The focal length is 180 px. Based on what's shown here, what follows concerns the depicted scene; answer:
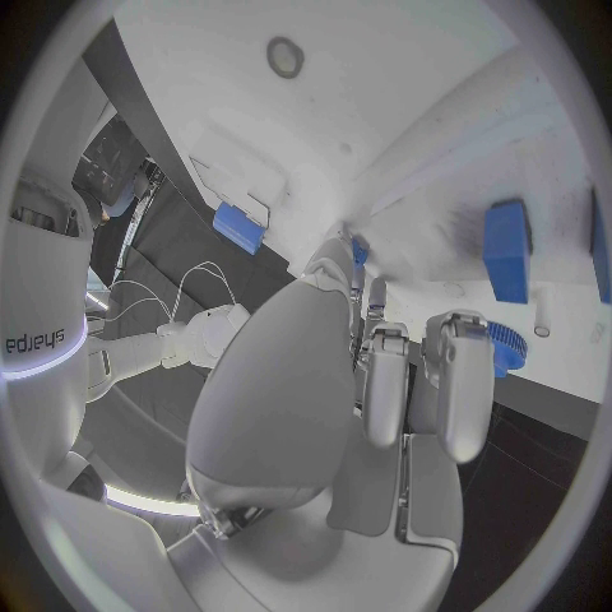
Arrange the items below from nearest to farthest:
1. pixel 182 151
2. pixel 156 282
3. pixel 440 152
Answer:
pixel 440 152, pixel 182 151, pixel 156 282

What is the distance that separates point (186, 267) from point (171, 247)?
17.0 centimetres

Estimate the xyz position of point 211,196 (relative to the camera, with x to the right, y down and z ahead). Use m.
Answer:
(-0.143, -0.127, 0.208)

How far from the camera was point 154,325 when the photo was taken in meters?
0.90

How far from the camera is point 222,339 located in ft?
1.04

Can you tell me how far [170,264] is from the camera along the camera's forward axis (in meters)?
0.95

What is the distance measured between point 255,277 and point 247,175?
1052mm

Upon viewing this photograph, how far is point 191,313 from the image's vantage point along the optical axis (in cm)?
104.3

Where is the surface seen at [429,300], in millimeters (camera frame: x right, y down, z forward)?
(99, -5, 125)

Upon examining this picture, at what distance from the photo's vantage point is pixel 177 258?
0.96m

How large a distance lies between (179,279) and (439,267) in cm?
131.6

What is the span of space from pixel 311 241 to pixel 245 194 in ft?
0.25

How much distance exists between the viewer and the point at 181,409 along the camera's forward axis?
3.234ft

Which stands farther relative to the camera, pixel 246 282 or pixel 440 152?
pixel 246 282

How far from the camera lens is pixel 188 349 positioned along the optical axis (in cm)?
40.3

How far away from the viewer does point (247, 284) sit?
1.09 m

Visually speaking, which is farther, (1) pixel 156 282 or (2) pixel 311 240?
(1) pixel 156 282

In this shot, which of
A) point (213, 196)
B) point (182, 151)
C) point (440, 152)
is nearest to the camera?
point (440, 152)

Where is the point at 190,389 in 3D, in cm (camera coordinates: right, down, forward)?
(-87.9, 48.3, 104.5)

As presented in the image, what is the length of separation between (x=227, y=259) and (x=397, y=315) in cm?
109.9

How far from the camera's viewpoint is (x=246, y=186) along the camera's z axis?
9.4 centimetres

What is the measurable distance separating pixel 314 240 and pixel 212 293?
1.15 metres

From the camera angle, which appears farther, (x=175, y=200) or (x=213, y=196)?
(x=175, y=200)
